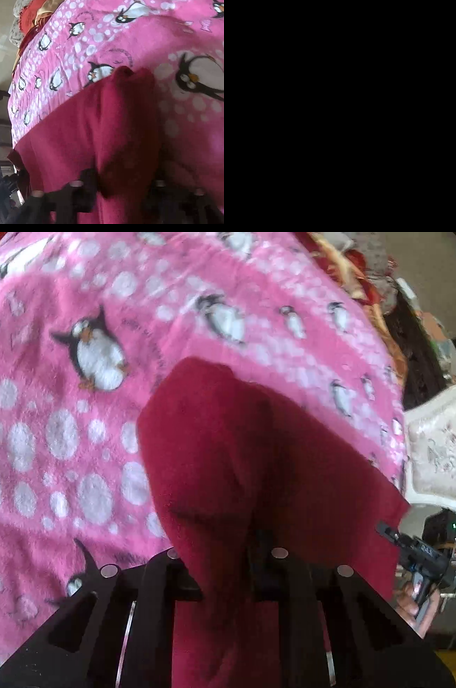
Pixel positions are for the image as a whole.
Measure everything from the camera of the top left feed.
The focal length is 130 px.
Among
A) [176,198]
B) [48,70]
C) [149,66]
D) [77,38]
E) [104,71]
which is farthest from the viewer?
[48,70]

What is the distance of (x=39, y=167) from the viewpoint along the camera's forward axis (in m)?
0.18

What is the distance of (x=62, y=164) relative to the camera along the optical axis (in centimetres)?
14.0

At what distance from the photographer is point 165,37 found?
0.11 metres

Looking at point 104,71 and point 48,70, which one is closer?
point 104,71

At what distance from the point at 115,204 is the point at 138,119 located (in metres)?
0.06

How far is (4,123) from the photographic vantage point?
5.719ft

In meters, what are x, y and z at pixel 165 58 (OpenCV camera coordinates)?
(0.047, -0.050, 0.104)

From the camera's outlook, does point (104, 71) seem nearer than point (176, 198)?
No

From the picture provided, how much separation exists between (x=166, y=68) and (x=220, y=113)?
5.8 cm

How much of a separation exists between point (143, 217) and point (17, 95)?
1.761 ft

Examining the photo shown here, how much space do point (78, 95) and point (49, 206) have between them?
11.1 cm

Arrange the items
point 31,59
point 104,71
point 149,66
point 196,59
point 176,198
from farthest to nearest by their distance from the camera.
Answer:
point 31,59, point 104,71, point 149,66, point 196,59, point 176,198

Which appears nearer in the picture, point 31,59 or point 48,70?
point 48,70

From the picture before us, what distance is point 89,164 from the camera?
0.393 ft

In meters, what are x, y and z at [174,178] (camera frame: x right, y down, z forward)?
(0.046, 0.048, 0.078)

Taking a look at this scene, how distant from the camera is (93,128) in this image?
0.400 ft

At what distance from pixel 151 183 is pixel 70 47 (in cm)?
24.2

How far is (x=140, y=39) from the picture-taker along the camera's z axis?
0.13m

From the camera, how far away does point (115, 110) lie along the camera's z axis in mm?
88

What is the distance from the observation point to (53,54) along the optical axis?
0.26 m

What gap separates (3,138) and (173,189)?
2.57 meters

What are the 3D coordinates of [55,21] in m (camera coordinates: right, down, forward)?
(-0.135, -0.222, 0.235)
